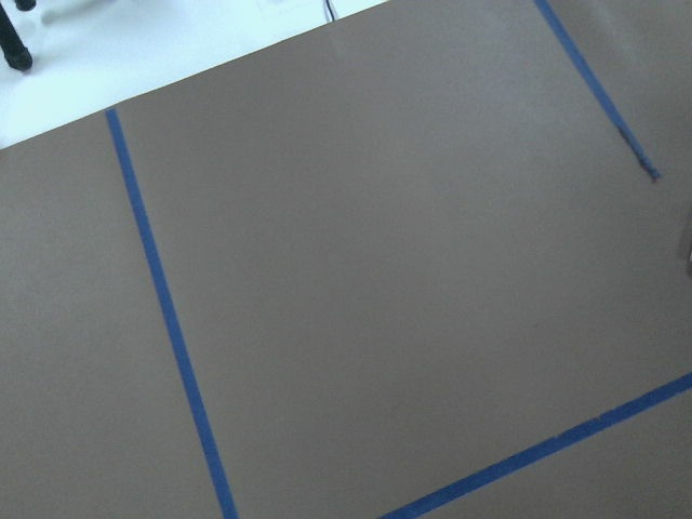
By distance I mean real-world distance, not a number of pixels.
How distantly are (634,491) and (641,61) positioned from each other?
0.357 m

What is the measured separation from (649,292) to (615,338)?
4.7 centimetres

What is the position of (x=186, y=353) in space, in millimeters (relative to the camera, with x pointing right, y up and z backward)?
(-125, -71, -393)

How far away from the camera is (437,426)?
0.369 meters

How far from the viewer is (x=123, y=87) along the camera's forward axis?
587mm

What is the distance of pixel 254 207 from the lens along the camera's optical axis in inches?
16.70

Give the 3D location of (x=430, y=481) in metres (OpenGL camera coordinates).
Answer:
(0.060, -0.157, -0.359)

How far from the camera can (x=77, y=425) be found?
0.382 m

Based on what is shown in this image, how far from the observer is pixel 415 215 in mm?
415

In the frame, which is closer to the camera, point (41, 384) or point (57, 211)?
point (41, 384)

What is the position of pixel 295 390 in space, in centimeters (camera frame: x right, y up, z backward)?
(-3.8, -9.7, -38.1)

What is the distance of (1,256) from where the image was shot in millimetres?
423

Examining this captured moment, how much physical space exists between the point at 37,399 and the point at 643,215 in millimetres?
501

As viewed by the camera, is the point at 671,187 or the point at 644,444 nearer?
the point at 644,444

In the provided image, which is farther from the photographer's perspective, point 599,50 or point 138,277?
point 599,50

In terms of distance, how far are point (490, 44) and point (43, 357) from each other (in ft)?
1.522

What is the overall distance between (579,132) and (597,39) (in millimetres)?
98

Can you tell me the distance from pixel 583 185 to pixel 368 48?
0.226m

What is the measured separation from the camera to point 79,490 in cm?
36.9

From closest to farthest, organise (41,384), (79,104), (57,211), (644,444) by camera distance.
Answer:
(644,444) < (41,384) < (57,211) < (79,104)

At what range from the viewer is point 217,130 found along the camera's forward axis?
446 mm

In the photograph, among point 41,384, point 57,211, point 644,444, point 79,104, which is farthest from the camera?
point 79,104

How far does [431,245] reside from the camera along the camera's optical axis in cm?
40.7
